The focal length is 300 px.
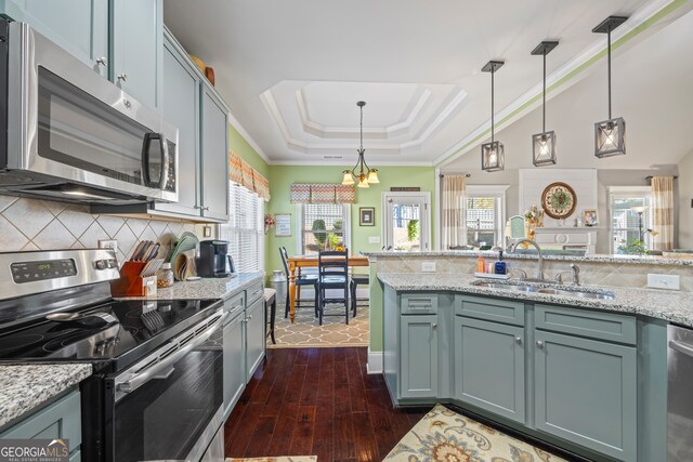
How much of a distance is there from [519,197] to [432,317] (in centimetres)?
529

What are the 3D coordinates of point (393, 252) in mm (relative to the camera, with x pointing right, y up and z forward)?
(437, -201, 2807)

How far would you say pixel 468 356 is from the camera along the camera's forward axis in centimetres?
204

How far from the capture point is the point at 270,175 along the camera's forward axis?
5.87 m

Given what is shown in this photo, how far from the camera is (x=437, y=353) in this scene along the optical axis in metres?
2.10

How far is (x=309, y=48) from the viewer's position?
2.27 meters

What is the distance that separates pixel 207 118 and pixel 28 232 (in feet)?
4.44

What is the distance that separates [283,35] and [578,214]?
264 inches

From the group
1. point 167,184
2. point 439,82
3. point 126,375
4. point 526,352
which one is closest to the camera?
point 126,375

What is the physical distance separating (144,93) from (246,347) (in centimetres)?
175

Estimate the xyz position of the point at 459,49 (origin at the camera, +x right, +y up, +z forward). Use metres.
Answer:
(0.87, 1.40, 2.32)

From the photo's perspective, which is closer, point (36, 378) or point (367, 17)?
point (36, 378)

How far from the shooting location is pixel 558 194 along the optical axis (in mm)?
6195

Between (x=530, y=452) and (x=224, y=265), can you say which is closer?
(x=530, y=452)

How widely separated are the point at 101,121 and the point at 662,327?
256 centimetres

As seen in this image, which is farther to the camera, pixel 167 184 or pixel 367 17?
pixel 367 17

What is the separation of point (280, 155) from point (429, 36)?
12.4 ft

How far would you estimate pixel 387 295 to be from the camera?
2.48 meters

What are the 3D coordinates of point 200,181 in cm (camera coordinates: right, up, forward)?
(-106, 36, 220)

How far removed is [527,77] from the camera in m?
2.80

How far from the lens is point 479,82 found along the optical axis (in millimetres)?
2865

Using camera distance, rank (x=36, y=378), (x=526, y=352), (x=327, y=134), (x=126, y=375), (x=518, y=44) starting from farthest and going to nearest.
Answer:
(x=327, y=134) → (x=518, y=44) → (x=526, y=352) → (x=126, y=375) → (x=36, y=378)

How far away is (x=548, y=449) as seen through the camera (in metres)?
1.77
